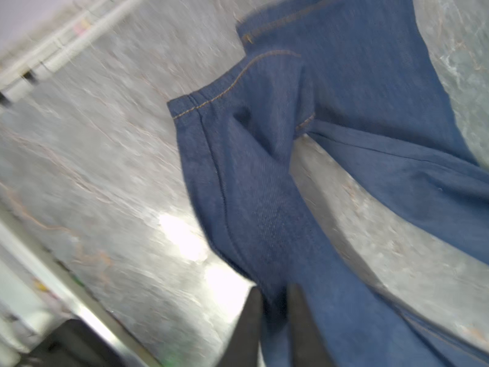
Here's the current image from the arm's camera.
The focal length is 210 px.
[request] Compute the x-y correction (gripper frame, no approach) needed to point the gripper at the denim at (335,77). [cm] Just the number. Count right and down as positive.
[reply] 6.5, -8.2
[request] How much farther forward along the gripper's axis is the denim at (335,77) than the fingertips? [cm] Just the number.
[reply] 15.3
